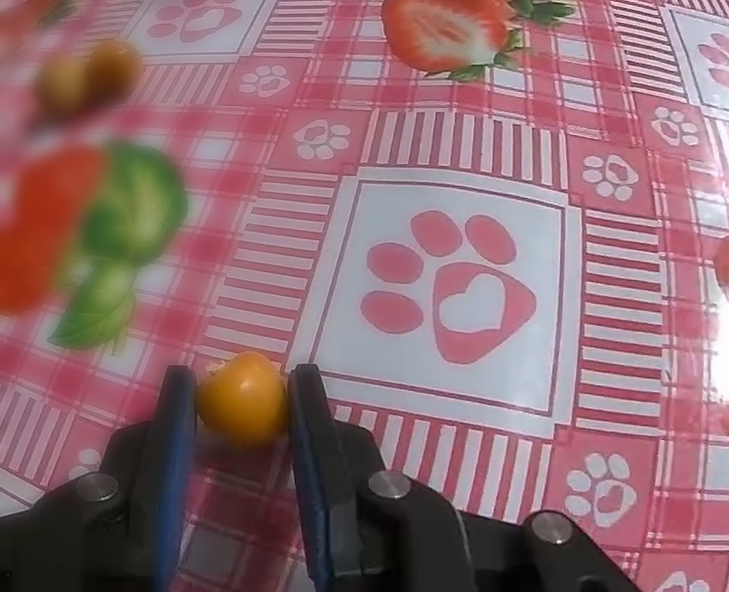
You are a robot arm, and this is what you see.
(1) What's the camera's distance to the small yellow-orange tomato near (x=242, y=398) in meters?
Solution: 0.107
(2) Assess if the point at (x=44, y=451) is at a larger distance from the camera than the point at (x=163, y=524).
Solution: yes
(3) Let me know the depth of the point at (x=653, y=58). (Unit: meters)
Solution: 0.185
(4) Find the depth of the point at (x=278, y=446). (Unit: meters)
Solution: 0.133
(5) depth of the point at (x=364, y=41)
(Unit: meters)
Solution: 0.199
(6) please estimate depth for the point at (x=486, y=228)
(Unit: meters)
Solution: 0.156
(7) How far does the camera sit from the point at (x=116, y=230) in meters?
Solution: 0.168
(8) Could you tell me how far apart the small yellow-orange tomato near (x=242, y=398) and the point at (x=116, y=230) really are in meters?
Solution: 0.094
